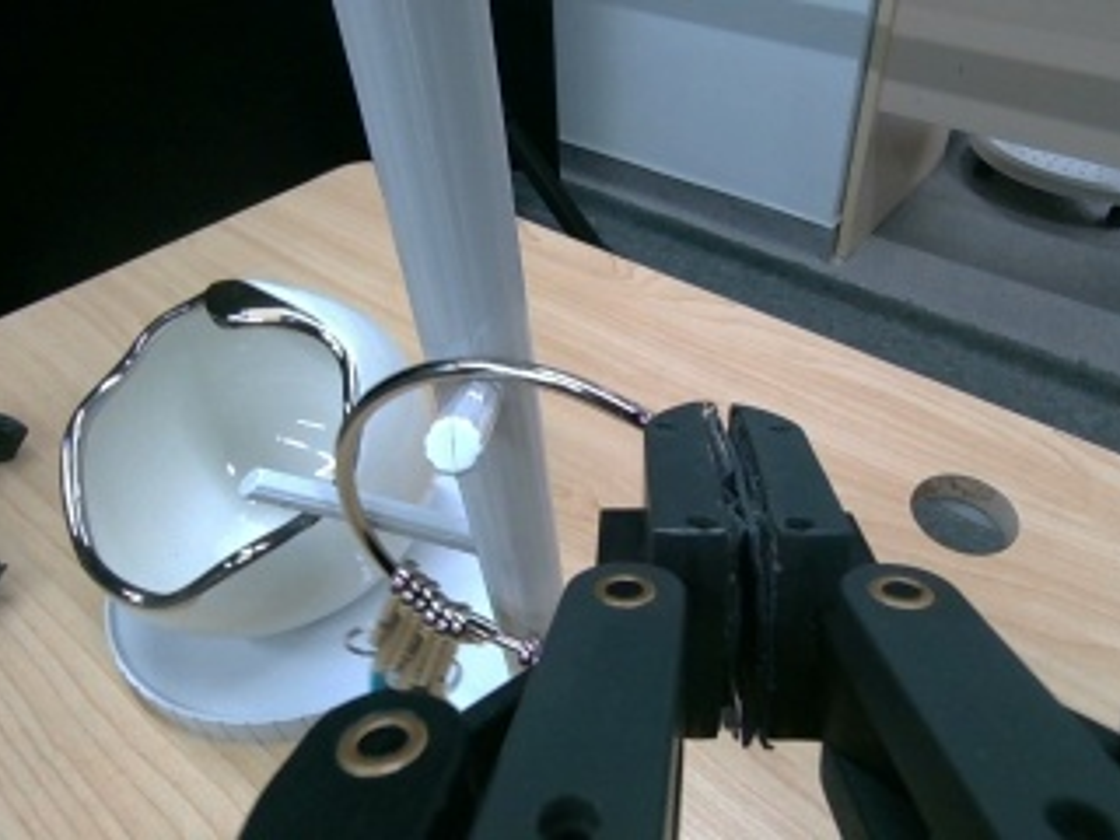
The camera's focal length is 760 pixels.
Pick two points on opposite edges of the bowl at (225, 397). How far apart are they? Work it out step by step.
Physical span ≈ 12.2 cm
Edge pixels: (207, 630), (248, 282)
Span in the image = √((248 - 207)² + (630 - 282)²) = 350 px
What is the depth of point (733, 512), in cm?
8.8
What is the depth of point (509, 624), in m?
0.192
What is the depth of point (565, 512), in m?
0.363
